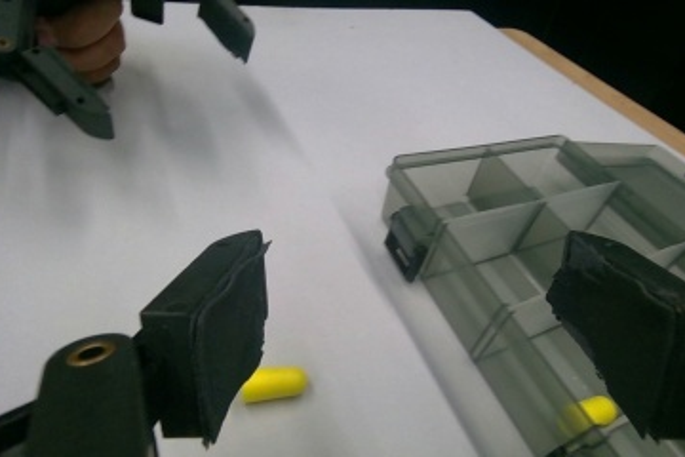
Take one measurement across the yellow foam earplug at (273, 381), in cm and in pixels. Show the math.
Actual span ≈ 1.1 cm
Endpoints: (272, 368), (276, 398)
Span in pixels = √((276 − 272)² + (398 − 368)²) = 30 px
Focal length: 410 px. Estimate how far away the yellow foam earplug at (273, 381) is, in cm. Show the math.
Depth = focal length × actual span / span in pixels = 410 × 1.1 / 30 = 15.0 cm
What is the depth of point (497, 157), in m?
0.234
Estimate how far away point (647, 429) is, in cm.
6.8
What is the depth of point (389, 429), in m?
0.159
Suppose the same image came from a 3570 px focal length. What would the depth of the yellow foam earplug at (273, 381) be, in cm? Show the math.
Depth = focal length × actual span / span in pixels = 3570 × 1.1 / 30 = 130.9 cm
